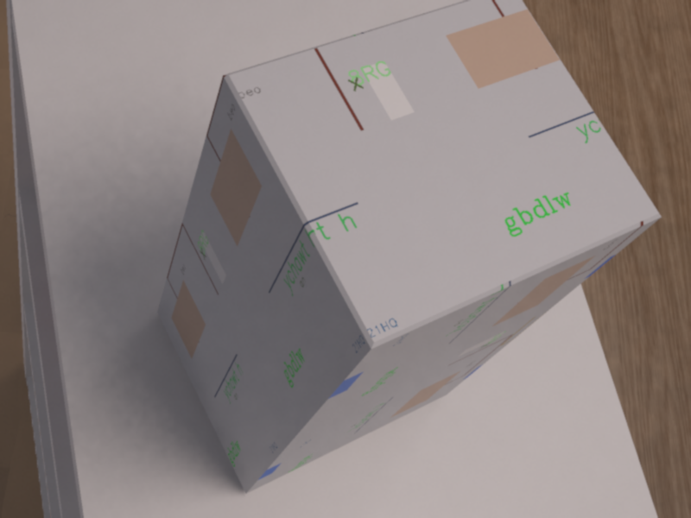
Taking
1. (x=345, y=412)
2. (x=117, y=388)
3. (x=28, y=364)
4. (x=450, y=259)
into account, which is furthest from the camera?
(x=28, y=364)

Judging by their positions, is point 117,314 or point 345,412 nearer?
point 345,412

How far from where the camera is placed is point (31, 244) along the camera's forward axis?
48.6cm

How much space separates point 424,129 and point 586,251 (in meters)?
0.042

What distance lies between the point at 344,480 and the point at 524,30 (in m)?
0.155

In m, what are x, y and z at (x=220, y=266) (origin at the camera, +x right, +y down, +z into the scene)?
(-0.031, 0.002, 0.257)

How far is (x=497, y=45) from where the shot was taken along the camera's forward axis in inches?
9.12

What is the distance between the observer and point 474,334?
0.247m

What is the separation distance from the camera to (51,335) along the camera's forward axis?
1.546 ft

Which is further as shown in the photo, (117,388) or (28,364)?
(28,364)

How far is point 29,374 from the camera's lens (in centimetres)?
75.3

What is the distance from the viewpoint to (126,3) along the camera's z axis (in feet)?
1.229

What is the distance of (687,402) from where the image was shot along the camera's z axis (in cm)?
200.5

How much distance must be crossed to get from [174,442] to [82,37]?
0.481 feet

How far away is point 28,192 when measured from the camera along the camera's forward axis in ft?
1.626

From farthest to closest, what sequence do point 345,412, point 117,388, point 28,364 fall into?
1. point 28,364
2. point 117,388
3. point 345,412

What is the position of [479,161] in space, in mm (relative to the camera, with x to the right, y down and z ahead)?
(28, -20, 218)

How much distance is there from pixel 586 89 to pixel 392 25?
83.25 inches

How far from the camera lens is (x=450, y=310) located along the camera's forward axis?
0.664ft

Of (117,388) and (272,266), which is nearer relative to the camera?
(272,266)

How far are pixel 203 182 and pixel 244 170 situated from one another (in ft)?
0.094

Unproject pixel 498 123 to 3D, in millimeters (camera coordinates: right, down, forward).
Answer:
(33, -29, 223)

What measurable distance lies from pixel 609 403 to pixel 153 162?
0.176m
